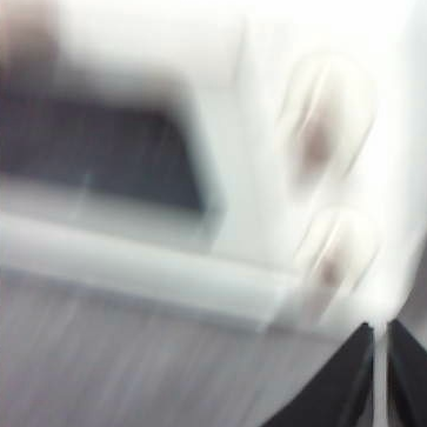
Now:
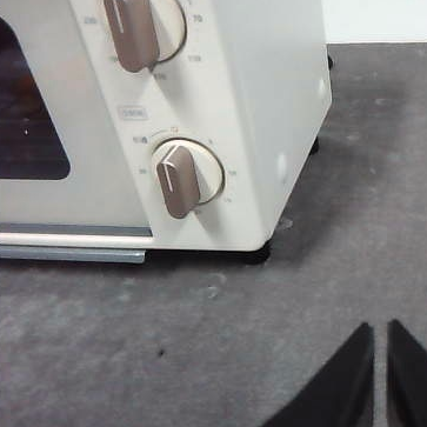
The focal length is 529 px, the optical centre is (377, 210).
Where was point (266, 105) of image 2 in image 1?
[420, 176]
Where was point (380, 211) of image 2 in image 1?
out of view
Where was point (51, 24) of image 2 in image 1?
[235, 105]
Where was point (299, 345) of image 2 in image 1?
out of view
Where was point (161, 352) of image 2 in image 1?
hidden
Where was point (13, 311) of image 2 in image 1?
[164, 329]
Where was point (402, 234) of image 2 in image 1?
out of view
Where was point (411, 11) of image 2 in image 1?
out of view
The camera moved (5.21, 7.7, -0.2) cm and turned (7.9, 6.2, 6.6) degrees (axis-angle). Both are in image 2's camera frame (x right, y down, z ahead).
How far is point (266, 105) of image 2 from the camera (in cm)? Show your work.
Match in image 1: (420, 176)
Lens distortion: small
With the camera's turn undone = (420, 176) rotated by (-7.9, -6.2, -6.6) degrees = (363, 248)
Parallax in y = 248 − 105 = 143 px
Pixels from centre = 248 − 210 = 38 px
Depth = (focal length × move down − pixels from centre × move ahead) / parallax = (529 × 7.7 − 38 × (-0.2)) / 143 = (4073.3 − (-7.6)) / 143 = 4080.9 / 143 = 28.5 cm
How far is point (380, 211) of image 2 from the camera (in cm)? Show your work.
Match in image 1: out of view, so can't triangulate
Depth ≈ 37.2 cm
